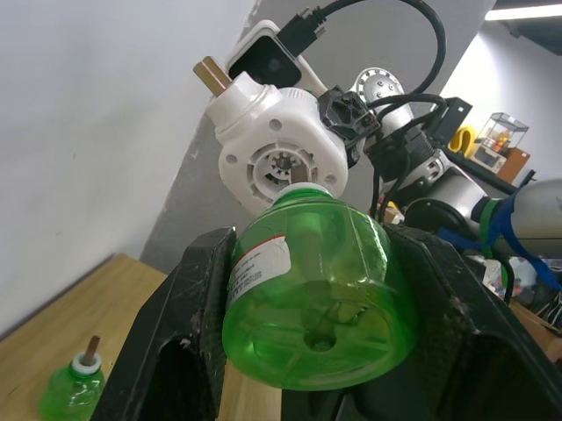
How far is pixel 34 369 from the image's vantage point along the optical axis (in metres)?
0.318

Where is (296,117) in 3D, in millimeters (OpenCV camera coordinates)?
(7, -39, 147)

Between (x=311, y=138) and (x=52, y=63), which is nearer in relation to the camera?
(x=311, y=138)

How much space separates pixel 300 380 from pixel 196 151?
0.608m

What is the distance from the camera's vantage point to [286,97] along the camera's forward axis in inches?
6.37

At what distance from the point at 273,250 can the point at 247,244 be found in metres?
0.011

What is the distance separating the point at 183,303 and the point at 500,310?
5.7cm

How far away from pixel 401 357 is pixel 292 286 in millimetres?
32

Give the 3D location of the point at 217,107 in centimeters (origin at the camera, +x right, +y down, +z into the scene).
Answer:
(-2.7, -4.4, 15.2)

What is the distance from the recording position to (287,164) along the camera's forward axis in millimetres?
160

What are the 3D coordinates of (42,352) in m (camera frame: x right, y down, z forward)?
(-0.233, 0.141, 0.337)

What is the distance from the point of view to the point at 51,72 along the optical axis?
0.816 ft

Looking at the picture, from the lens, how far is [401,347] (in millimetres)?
74

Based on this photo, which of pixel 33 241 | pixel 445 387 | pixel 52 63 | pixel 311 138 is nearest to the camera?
pixel 445 387

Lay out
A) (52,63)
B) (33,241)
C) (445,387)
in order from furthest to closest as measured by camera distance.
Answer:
(33,241), (52,63), (445,387)

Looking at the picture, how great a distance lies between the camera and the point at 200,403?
2.54 inches

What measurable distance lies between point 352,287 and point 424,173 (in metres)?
0.270

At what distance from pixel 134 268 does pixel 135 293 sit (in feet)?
0.196

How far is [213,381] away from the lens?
66mm

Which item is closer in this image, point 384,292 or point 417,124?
point 384,292

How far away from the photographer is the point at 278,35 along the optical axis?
0.693ft

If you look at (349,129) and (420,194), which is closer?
(349,129)

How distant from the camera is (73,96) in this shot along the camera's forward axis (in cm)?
28.4
